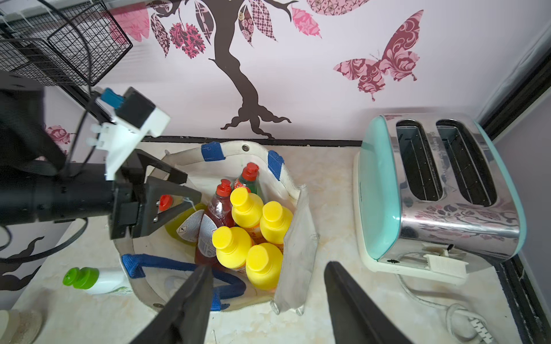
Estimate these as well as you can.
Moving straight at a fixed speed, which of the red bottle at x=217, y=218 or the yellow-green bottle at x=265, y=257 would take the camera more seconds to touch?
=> the red bottle
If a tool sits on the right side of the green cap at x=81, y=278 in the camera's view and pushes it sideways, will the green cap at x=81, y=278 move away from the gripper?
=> yes
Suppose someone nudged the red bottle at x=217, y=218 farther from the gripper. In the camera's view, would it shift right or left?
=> left
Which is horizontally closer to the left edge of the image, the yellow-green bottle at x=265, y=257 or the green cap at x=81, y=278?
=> the green cap
